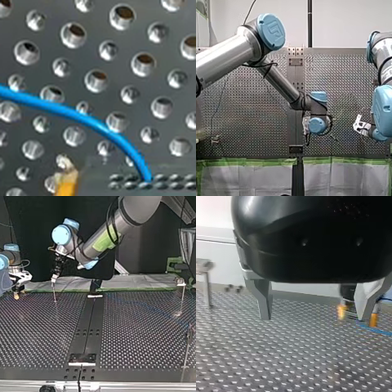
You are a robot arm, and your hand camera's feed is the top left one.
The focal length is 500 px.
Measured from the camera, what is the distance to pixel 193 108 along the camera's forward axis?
0.644 feet

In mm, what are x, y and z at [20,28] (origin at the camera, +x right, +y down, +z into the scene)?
(-28, -25, 192)

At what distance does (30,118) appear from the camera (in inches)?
8.28

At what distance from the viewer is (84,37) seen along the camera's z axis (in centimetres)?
19.7

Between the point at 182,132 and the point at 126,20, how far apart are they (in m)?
0.050

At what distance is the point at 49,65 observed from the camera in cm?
19.7

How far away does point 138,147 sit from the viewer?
21.0 centimetres

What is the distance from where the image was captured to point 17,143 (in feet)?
0.714

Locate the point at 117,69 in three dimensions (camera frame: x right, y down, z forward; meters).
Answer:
(0.007, -0.011, 0.193)

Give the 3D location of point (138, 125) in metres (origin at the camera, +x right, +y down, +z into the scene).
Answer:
(0.017, 0.011, 0.204)

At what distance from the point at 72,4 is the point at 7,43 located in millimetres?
31

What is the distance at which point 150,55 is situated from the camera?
189 mm

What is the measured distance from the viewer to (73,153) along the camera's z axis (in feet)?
0.708

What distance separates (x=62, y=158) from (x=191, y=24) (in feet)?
0.272

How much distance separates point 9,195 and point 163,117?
0.083 m

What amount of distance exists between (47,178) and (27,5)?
0.257 ft

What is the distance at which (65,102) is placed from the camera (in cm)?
20.4
